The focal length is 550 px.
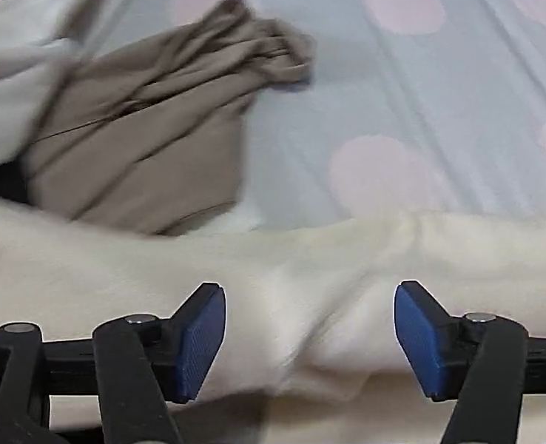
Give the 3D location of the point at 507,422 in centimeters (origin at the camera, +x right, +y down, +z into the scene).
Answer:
(3.2, 2.9, 6.9)

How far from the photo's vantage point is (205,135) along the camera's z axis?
1.035 feet

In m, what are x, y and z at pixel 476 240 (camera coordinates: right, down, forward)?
(0.116, 0.012, 0.303)

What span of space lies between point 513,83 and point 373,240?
181mm

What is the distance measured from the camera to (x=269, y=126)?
344mm

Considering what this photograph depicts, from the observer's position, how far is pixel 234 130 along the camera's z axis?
0.324 meters

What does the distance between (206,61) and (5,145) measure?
0.482 ft

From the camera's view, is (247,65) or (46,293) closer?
(46,293)

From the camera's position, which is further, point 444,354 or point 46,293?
point 46,293

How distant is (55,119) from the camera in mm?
296

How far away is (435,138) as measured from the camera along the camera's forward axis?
13.55 inches

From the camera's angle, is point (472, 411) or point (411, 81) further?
point (411, 81)

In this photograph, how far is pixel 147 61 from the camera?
0.346 metres

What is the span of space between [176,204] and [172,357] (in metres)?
0.189

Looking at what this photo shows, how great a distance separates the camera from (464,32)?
401mm

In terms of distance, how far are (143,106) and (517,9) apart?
1.078ft

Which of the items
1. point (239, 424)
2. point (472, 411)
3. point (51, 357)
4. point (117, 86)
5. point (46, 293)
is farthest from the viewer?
point (117, 86)

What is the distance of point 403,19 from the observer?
0.404 m

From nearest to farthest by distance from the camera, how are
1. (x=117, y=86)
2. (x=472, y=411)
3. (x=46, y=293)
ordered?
1. (x=472, y=411)
2. (x=46, y=293)
3. (x=117, y=86)

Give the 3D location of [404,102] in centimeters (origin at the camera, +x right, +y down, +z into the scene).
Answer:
(8.8, -8.0, 35.9)

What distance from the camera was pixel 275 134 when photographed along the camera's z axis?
1.117 feet

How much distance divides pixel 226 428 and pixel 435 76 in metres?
0.275

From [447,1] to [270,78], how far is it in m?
0.184
